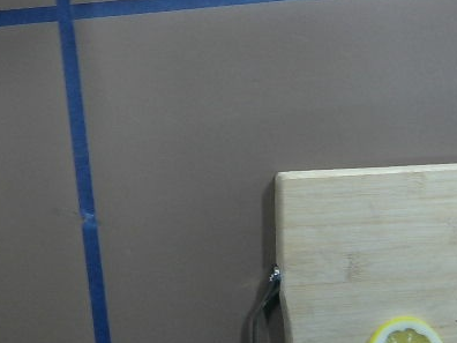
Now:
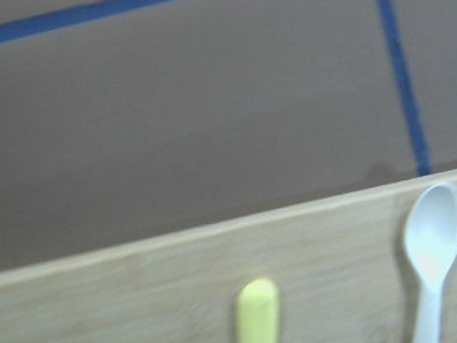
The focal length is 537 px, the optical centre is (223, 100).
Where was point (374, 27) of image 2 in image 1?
out of view
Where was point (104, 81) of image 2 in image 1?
[409, 38]
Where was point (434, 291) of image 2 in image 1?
out of view
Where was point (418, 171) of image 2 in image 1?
out of view
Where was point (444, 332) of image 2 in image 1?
out of view
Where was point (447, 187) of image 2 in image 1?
out of view
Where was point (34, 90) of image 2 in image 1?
[359, 36]
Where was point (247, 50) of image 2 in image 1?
out of view
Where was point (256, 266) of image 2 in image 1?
out of view
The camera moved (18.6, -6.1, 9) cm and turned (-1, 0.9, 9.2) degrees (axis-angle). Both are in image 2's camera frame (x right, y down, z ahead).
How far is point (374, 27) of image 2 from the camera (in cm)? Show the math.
Match in image 1: out of view, so can't triangulate
Estimated depth ≈ 32.4 cm
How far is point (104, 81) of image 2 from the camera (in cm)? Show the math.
Match in image 1: (409, 38)
Lens distortion: small
Without the rotation = (409, 38) rotated by (1, -0.9, -9.2) degrees = (387, 1)
Shift in x = 387 − 104 = 283 px
Pixels from centre = 387 − 223 = 164 px
Depth = (focal length × move right − pixels from centre × move ahead) / shift = (537 × 18.6 − 164 × 9) / 283 = (9988.2 − 1476) / 283 = 8512.2 / 283 = 30.1 cm
